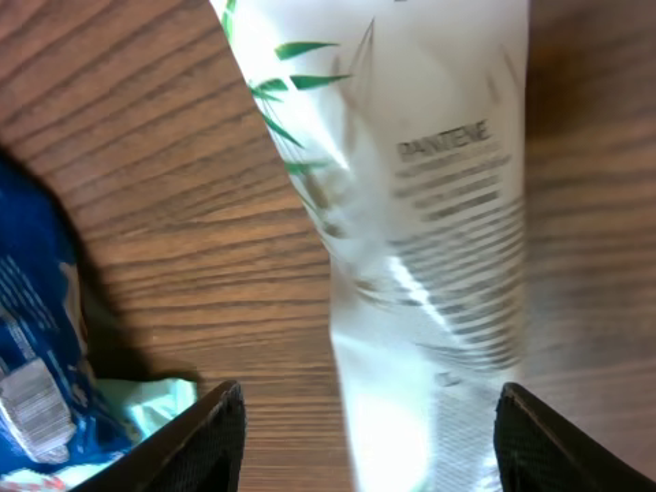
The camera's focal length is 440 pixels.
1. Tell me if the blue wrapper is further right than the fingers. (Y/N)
N.
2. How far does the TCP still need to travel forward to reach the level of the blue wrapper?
4.2 centimeters.
